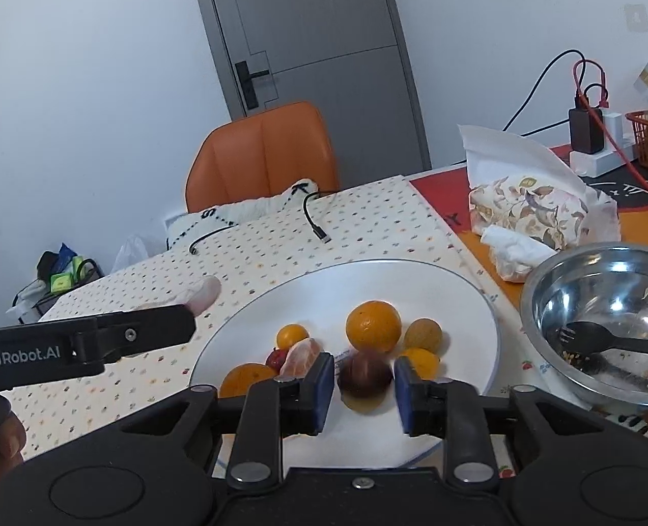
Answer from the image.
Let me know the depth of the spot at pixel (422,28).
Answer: 52 in
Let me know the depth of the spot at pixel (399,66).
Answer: 64 in
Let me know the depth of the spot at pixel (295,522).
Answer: 2 in
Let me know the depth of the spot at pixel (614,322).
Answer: 8 in
